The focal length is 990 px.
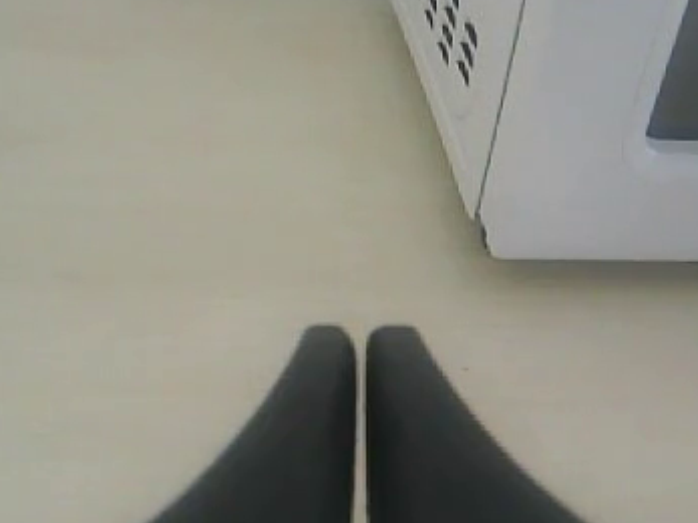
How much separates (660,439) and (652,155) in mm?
113

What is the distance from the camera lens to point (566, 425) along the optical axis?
377 millimetres

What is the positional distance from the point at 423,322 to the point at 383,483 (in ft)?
1.074

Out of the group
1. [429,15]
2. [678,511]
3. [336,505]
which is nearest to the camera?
[336,505]

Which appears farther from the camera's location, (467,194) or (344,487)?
(467,194)

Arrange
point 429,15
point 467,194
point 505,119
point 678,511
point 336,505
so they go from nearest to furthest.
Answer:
point 336,505 → point 678,511 → point 505,119 → point 467,194 → point 429,15

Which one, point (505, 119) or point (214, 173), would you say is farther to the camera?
point (214, 173)

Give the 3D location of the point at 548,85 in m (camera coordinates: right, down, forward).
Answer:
(0.077, -0.068, 0.377)

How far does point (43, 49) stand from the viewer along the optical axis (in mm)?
570

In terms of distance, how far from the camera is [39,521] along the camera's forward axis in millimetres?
323

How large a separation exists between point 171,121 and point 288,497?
1.517ft

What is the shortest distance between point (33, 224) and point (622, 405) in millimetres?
261

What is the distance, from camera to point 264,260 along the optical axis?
437mm

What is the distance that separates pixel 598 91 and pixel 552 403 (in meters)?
0.122

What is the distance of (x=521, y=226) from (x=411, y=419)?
1.102 ft

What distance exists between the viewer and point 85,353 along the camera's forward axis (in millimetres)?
383

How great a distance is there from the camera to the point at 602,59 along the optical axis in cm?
37.2

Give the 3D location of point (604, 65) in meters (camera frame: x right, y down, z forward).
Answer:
(0.098, -0.075, 0.374)

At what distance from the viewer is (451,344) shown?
406 millimetres

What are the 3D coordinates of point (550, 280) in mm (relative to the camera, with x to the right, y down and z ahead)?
(90, 8, 445)

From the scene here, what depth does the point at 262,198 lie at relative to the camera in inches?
18.65

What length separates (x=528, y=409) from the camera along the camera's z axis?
1.252ft

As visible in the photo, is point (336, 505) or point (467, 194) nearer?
point (336, 505)
